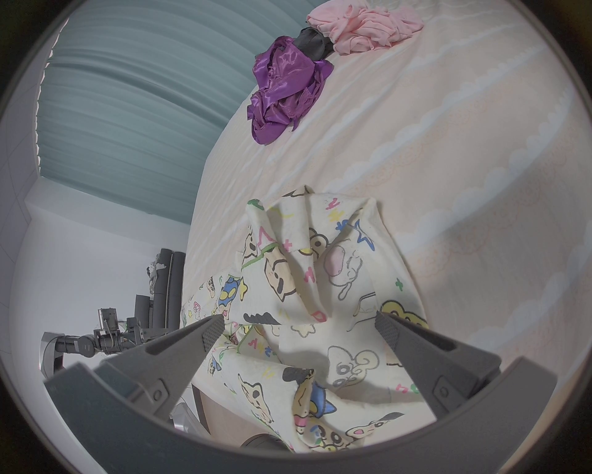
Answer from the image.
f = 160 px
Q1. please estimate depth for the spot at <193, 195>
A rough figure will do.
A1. Estimated at 179 centimetres.

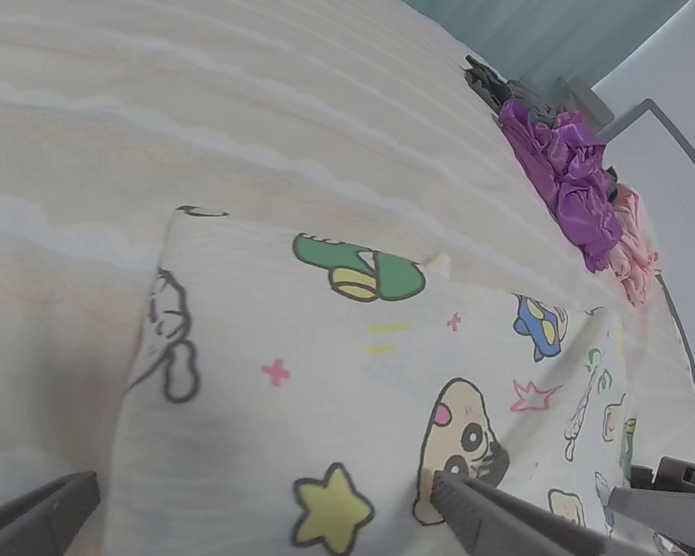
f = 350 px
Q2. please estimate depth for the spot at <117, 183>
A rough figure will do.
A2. Estimated at 11 centimetres.

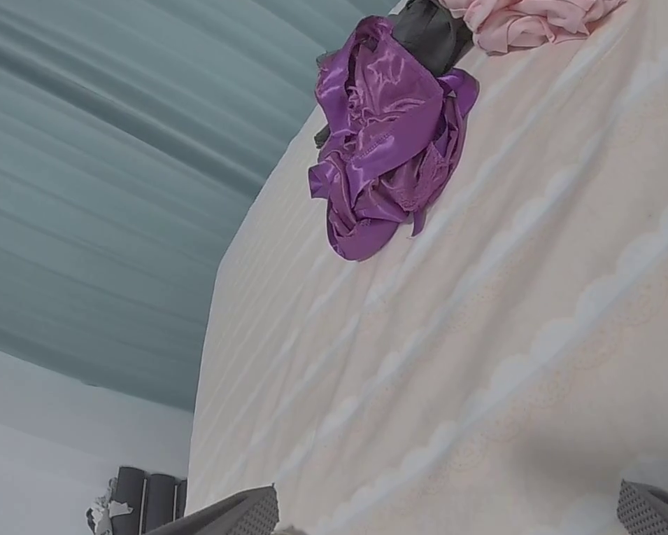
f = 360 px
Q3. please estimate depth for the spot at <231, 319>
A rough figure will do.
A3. Estimated at 83 centimetres.

